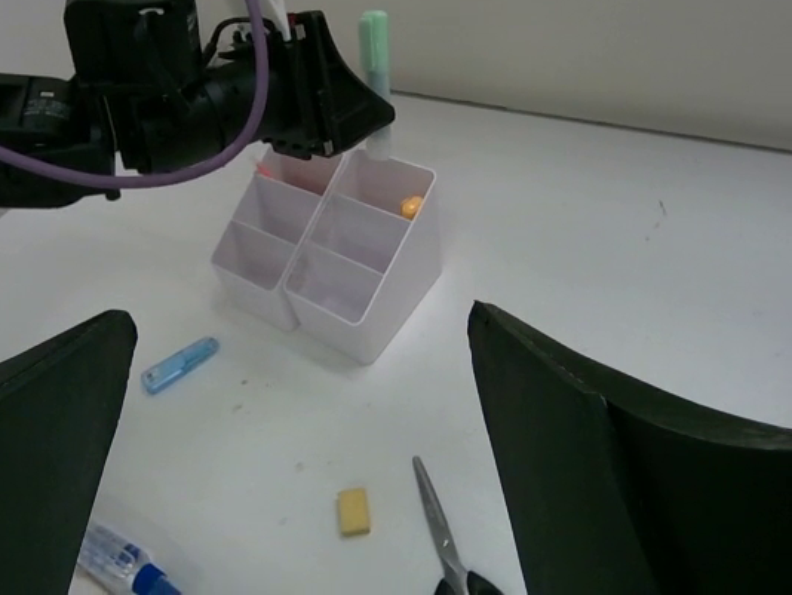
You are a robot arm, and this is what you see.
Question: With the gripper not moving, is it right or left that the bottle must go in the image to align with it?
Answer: right

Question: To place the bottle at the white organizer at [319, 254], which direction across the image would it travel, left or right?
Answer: right

